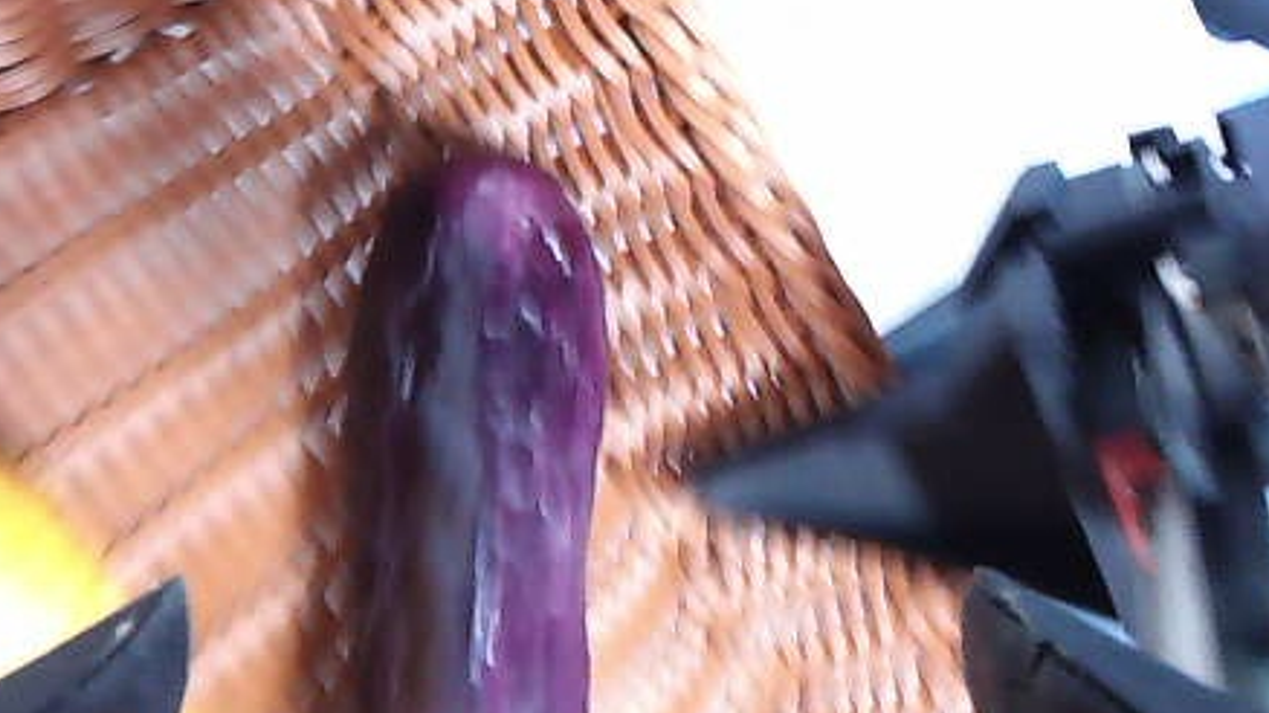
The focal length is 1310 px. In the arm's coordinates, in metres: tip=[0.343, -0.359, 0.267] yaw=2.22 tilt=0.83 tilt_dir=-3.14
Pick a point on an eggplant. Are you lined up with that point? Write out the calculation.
Eggplant: pixel (485, 589)
Going straight down, the gripper lands at: (198, 667)
Error right in the picture: about 0.036 m
Error up in the picture: about 0.011 m
Picture right, in the arm's axes = (cos(yaw), sin(yaw)) = (cos(2.22), sin(2.22)) = (-0.605, 0.797)
Picture up, in the arm's axes = (-sin(yaw), cos(yaw)) = (-0.797, -0.605)
Move = error right * picture right + error up * picture up = 0.036 * (-0.605, 0.797) + 0.011 * (-0.797, -0.605) = (-0.031, 0.022) m
Goal = tip + move = (0.343, -0.359) + (-0.031, 0.022) = (0.312, -0.337) m
Distance to move = sqrt((-0.031)^2 + 0.022^2) = 0.038 m
Lined up (within 0.02 m)? 0.038 >= 0.02, so no
